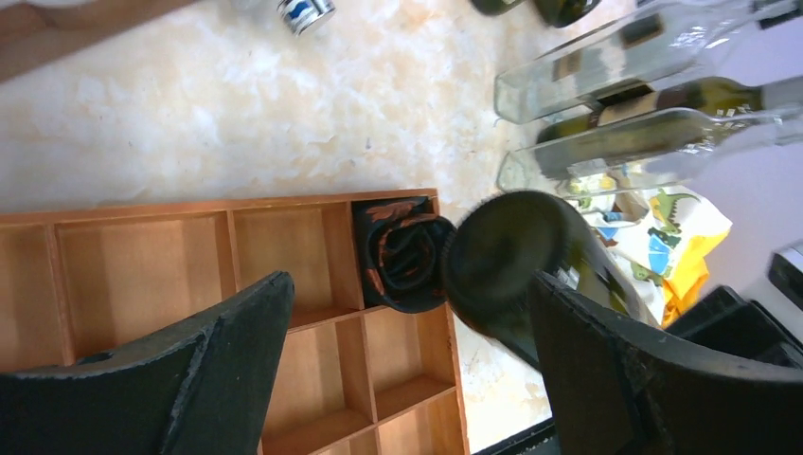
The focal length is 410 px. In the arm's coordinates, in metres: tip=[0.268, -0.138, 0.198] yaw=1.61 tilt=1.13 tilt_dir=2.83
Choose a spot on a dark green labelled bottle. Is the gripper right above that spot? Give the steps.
Dark green labelled bottle: pixel (526, 234)
Going straight down, the gripper lands at: (256, 283)
Gap right in the image ≈ 0.059 m
Gap up in the image ≈ 0.021 m
Image right, in the arm's axes = (cos(yaw), sin(yaw)) = (cos(1.61), sin(1.61)) = (-0.039, 0.999)
Image up, in the arm's axes = (-sin(yaw), cos(yaw)) = (-0.999, -0.039)
Move = gap right × image right + gap up × image up = 0.059 × (-0.039, 0.999) + 0.021 × (-0.999, -0.039) = (-0.023, 0.058) m
Goal = tip + move = (0.268, -0.138) + (-0.023, 0.058) = (0.245, -0.080) m
Distance to move = √((-0.023)² + 0.058²) = 0.062 m
Lined up (within 0.02 m)? 0.062 ≥ 0.02, so no
